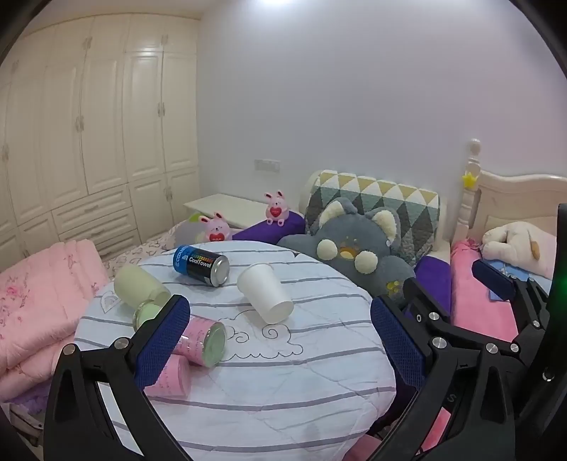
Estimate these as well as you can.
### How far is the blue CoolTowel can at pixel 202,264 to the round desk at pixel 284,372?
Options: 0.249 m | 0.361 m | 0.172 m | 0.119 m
0.249 m

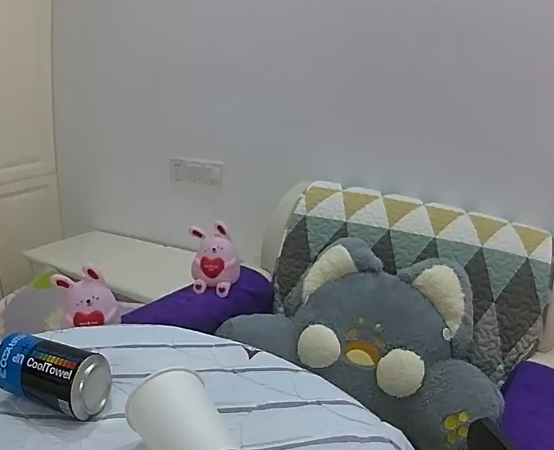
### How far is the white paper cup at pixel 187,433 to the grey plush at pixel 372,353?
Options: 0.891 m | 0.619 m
0.619 m

